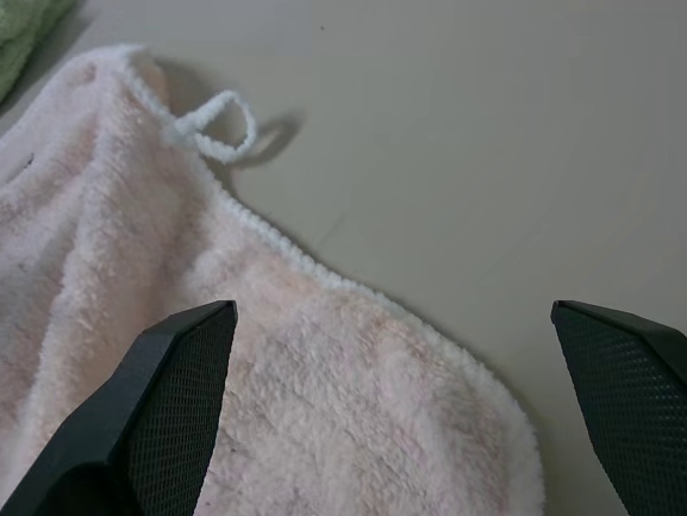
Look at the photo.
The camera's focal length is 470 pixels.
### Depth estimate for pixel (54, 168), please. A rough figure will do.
28 cm

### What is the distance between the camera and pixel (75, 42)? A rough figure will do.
39 cm

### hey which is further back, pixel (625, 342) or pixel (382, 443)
pixel (382, 443)

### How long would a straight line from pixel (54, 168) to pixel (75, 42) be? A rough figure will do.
18 cm

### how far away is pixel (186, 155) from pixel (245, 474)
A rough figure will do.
14 cm

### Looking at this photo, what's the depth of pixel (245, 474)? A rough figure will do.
15 cm

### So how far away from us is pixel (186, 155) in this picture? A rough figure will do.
22 cm

